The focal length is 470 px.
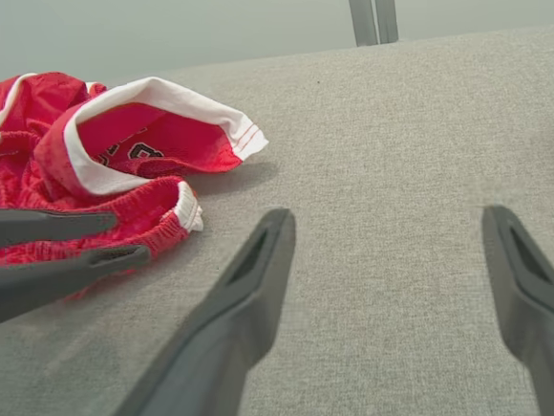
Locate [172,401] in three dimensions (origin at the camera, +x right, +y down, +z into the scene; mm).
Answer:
(-14, 26, 68)

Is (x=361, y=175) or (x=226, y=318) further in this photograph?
(x=361, y=175)

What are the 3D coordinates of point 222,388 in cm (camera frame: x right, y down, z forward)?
(-0.8, 2.7, 7.3)

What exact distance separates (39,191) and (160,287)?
0.097 metres

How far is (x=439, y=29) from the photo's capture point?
74.6cm

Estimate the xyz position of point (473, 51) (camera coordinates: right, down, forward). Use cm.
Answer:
(19.1, -15.4, 42.9)

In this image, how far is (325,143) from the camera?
358 millimetres

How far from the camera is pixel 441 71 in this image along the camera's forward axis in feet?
1.331

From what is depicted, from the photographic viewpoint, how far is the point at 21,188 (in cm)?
33.9

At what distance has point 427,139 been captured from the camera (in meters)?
0.332

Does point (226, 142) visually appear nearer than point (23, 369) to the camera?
No

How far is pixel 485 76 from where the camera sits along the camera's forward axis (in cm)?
37.8

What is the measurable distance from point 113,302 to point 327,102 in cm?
22.6

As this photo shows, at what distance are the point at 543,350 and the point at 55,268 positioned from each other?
0.203 metres

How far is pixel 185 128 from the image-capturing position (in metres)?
0.336

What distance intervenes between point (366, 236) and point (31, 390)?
0.201 metres

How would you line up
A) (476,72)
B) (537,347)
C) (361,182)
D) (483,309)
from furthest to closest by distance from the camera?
(476,72) → (361,182) → (483,309) → (537,347)

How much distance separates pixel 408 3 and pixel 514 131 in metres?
0.504

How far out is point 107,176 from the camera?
30.5 centimetres

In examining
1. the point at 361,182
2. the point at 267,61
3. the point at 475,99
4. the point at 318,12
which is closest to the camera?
the point at 361,182

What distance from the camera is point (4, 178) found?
34.6 cm

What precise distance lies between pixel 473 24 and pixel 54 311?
28.24 inches

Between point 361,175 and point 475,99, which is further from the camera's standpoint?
point 475,99
